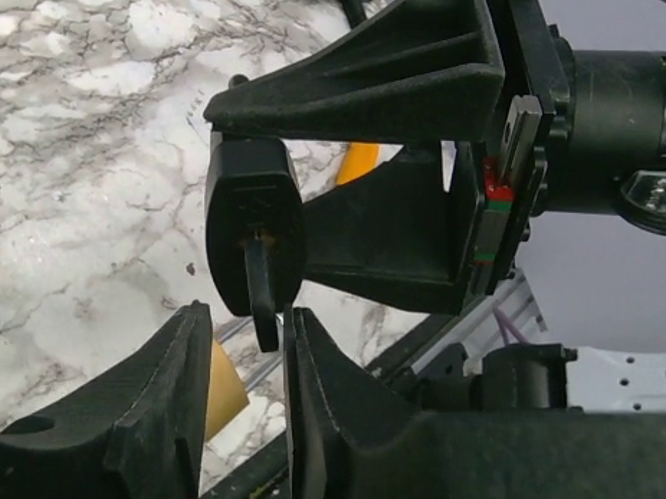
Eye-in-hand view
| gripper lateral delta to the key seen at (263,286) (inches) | right: 0.2 |
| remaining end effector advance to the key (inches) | 0.3 |
